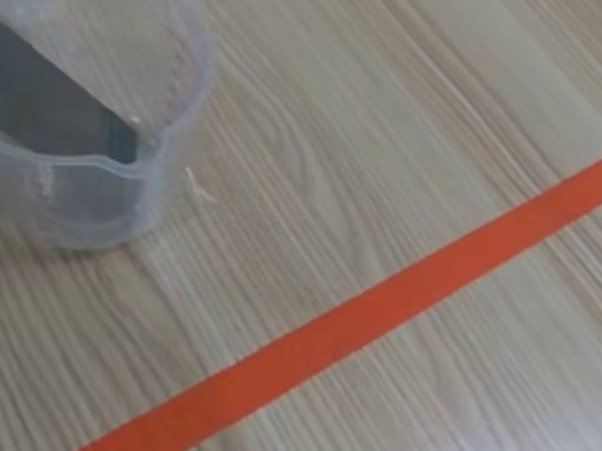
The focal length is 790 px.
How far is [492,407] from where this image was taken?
1.075 ft

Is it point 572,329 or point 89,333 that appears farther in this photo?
point 572,329

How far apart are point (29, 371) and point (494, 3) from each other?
11.99 inches

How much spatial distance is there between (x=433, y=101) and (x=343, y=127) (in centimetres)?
5.2

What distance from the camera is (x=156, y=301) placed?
12.87 inches

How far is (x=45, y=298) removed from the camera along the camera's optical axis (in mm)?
320

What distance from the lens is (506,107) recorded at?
40.1cm

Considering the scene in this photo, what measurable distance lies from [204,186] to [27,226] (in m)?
0.076

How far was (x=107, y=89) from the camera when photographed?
1.207ft

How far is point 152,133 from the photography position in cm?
36.0

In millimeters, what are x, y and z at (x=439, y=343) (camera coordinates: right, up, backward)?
(59, -49, -337)

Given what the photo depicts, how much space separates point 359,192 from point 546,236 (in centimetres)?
9.2

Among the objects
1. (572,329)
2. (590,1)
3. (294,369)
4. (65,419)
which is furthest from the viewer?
(590,1)

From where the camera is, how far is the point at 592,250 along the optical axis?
36.9 centimetres

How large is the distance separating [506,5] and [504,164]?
0.363 feet

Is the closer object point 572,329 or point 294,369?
point 294,369

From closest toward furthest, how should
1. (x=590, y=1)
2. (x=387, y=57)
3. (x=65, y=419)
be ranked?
1. (x=65, y=419)
2. (x=387, y=57)
3. (x=590, y=1)

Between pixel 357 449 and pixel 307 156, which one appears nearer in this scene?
pixel 357 449

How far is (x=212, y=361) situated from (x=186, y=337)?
0.046ft

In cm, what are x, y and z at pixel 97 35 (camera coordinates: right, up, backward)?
(-9.8, 9.2, -38.0)

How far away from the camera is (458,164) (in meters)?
0.380

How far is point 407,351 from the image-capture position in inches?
13.13

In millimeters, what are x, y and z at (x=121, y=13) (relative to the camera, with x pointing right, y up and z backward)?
(-70, 83, -307)
